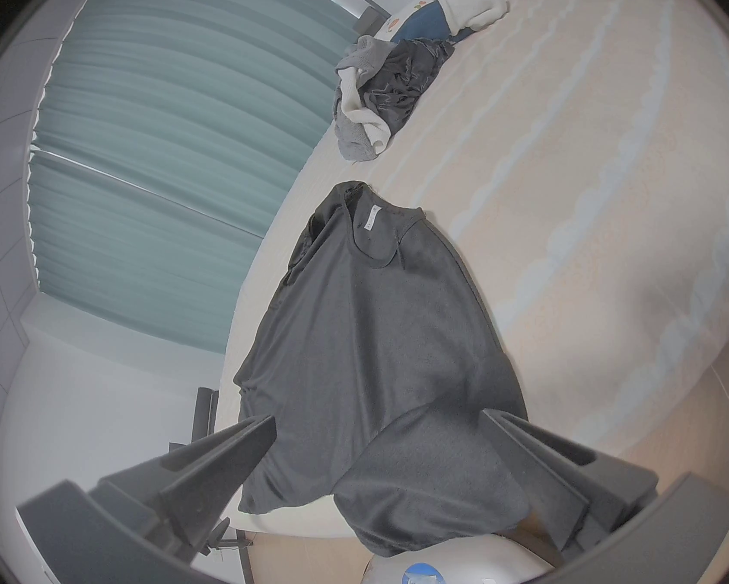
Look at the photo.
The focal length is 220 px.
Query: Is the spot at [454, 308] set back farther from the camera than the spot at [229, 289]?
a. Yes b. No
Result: b
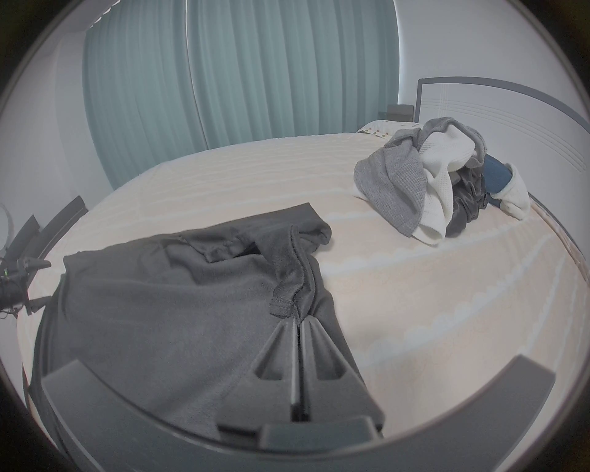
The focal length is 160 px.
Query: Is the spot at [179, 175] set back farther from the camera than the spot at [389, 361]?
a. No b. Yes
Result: b
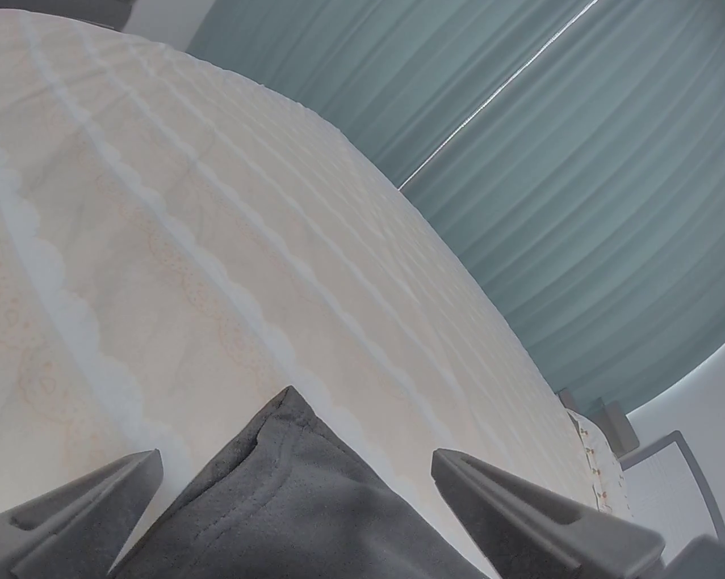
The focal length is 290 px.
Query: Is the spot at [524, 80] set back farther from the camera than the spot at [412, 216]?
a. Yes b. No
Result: a
